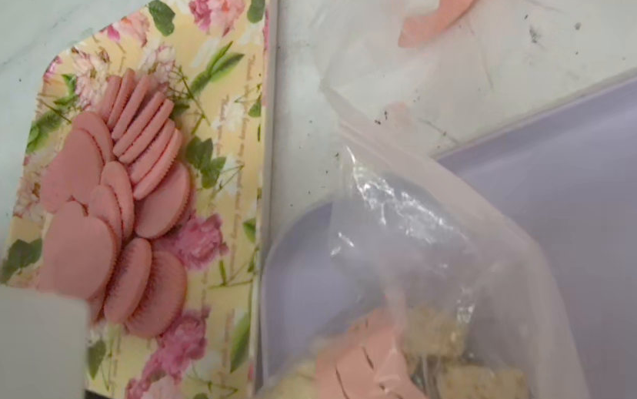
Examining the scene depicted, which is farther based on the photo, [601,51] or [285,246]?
[285,246]

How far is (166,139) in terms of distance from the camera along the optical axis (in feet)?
0.999

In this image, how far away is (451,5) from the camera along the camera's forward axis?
241mm

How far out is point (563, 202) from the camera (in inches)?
7.12

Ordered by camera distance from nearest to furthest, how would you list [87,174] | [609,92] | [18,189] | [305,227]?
[609,92], [305,227], [87,174], [18,189]

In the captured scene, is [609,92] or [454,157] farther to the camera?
[454,157]

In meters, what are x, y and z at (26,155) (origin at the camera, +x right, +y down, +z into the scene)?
(-0.204, -0.029, 0.403)

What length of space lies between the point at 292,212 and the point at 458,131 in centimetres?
9.0

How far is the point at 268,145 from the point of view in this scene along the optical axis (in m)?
0.271

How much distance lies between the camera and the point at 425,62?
239 mm

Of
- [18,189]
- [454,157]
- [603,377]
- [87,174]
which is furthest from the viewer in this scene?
[18,189]

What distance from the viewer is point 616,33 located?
19.0cm

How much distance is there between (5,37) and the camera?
52.8cm

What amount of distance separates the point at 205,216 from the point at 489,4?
0.580 ft

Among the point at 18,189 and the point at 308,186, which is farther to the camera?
the point at 18,189

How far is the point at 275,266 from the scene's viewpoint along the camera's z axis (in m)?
0.242

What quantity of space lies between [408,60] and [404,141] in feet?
0.129

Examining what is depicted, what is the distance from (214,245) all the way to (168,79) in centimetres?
12.3

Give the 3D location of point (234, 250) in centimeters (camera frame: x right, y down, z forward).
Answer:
(-4.1, 2.5, 27.1)

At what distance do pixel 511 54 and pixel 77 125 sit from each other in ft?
0.905

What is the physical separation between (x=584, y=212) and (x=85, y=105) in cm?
35.1

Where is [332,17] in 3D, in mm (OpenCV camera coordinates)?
(9, -92, 285)

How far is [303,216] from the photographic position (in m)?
0.245
